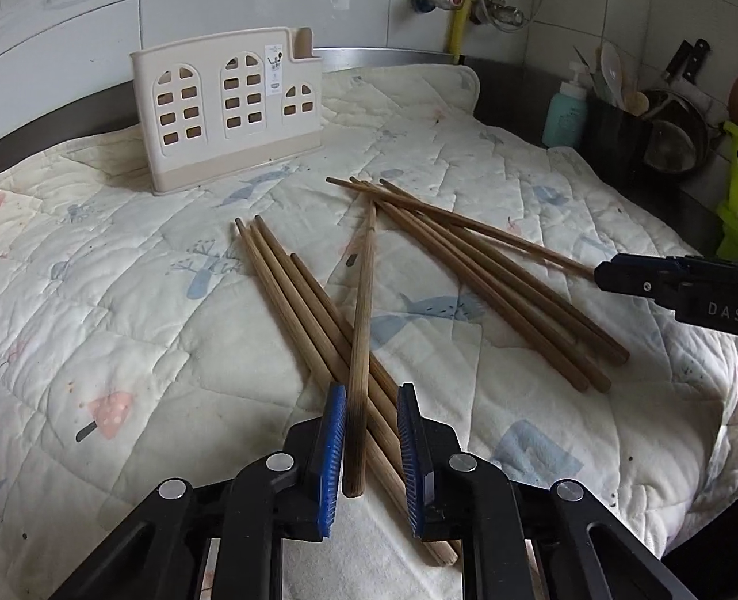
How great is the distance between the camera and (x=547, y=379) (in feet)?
0.518

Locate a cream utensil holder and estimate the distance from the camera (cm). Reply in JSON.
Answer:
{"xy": [225, 111], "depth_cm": 27.5}

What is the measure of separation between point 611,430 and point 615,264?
0.100 metres

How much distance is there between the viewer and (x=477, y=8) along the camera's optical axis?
1.361 ft

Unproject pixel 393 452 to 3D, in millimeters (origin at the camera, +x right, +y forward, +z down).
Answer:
(9, 127, 59)

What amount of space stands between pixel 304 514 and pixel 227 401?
9.0 centimetres

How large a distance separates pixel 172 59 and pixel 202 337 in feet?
0.788

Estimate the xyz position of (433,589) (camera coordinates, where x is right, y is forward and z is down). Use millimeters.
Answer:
(22, 90, 98)

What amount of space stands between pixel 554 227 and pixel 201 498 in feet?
0.992

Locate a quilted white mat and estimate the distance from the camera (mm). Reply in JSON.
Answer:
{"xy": [81, 307], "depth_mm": 174}

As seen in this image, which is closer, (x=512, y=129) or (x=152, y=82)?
(x=152, y=82)

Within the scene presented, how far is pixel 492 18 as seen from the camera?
16.41 inches

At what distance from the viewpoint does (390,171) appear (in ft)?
1.074

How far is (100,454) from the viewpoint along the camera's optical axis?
0.112 metres

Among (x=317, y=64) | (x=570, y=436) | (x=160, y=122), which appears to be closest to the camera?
(x=570, y=436)

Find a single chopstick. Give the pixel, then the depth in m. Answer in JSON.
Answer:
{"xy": [363, 335], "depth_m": 0.162}

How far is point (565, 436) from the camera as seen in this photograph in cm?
13.4

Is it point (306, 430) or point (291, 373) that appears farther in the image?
point (291, 373)

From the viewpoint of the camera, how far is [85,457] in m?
0.109

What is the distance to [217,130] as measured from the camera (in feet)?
0.923
